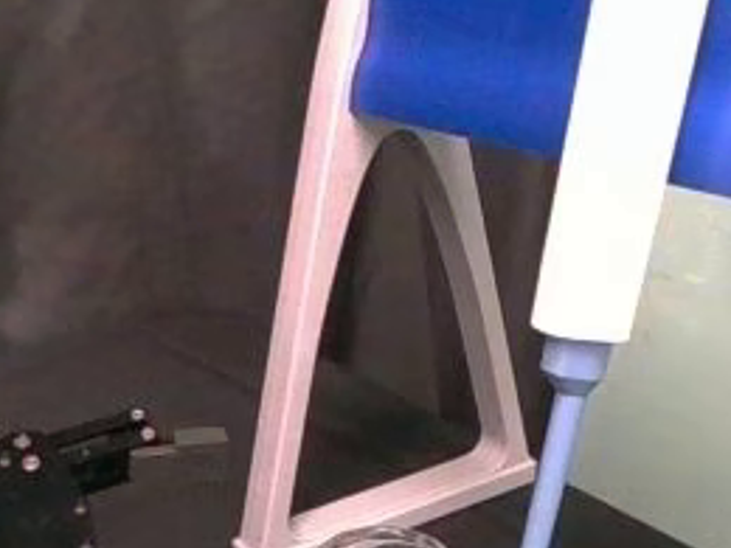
Q: What depth does the camera see the spot at (x=94, y=105) at (millimetres)?
A: roughly 759 mm
Q: The spot at (x=144, y=102) is how far from the spot at (x=437, y=125) (millimetres)?
A: roughly 401 mm
Q: Give the depth of the spot at (x=437, y=125) relative to the camera. [millimetres]
A: roughly 424 mm
Q: whats closer to the camera the spot at (x=96, y=18) or the spot at (x=358, y=226)
A: the spot at (x=96, y=18)
